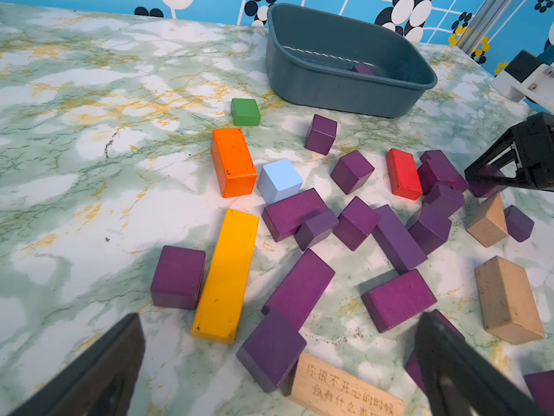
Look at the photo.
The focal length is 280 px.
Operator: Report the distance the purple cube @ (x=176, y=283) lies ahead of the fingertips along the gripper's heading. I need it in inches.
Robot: 2.7 in
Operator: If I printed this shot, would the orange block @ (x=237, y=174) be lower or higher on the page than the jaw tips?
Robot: Higher
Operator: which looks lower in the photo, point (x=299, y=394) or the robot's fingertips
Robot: Point (x=299, y=394)
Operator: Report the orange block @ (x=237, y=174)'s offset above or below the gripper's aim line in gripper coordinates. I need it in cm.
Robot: Down: 2.8 cm
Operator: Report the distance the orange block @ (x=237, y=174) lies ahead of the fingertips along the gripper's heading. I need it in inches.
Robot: 6.2 in
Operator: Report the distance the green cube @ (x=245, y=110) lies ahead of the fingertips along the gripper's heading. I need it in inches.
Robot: 10.3 in
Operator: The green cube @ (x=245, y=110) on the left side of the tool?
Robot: Yep
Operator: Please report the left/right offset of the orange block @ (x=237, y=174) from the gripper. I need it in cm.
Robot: Left: 3.3 cm
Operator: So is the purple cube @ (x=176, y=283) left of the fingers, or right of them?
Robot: Left
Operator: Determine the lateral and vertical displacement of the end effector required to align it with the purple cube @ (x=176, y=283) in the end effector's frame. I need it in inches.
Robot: Left: 2.5 in / down: 2.2 in
